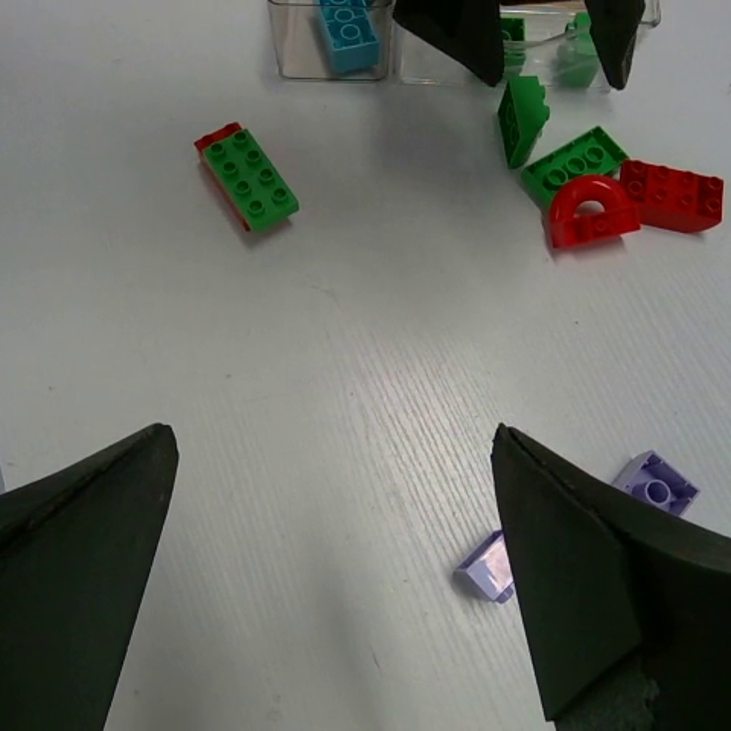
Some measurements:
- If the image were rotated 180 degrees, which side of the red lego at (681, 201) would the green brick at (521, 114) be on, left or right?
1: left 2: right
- 2
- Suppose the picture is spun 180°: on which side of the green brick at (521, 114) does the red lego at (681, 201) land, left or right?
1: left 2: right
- 1
